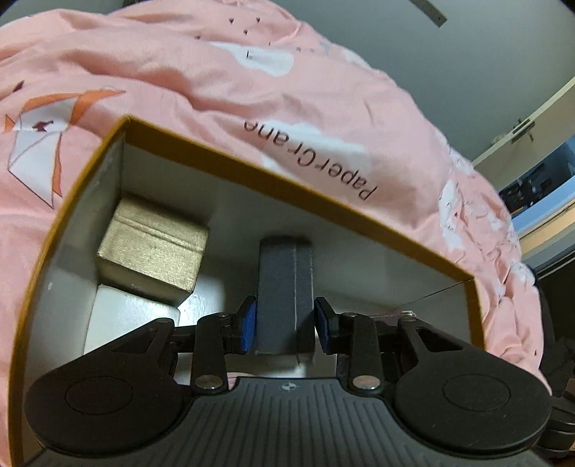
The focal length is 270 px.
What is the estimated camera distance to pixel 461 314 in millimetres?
218

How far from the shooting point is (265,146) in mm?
273

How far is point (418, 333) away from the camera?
0.286 ft

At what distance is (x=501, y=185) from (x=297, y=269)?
8.072 ft

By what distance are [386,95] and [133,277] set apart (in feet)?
1.39

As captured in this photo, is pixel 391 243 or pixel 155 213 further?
pixel 391 243

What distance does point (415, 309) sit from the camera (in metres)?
0.27

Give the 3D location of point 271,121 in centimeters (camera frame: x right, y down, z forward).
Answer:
(-2.0, -13.2, 28.0)

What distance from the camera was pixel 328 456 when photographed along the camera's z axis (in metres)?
0.04

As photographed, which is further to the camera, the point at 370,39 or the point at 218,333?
the point at 370,39

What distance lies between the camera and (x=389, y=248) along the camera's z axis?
181mm

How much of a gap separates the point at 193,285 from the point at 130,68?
0.697 feet

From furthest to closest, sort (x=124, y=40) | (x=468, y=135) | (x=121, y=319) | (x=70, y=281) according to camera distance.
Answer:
(x=468, y=135) → (x=124, y=40) → (x=121, y=319) → (x=70, y=281)

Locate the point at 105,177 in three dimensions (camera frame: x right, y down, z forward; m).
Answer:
(-0.084, -0.029, 0.100)

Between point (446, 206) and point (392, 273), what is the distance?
37.5cm

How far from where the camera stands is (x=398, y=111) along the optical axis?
35.6 centimetres

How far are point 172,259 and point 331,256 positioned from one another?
0.361 ft

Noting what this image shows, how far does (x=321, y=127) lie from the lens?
0.30 meters

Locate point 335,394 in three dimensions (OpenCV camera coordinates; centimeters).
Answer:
(1.2, 3.8, 5.8)

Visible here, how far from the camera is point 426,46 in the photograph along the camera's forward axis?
1.24 metres

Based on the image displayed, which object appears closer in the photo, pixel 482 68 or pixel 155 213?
pixel 155 213

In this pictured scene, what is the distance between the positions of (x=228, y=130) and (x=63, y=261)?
0.22m

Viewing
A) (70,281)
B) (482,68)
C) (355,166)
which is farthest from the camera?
(482,68)
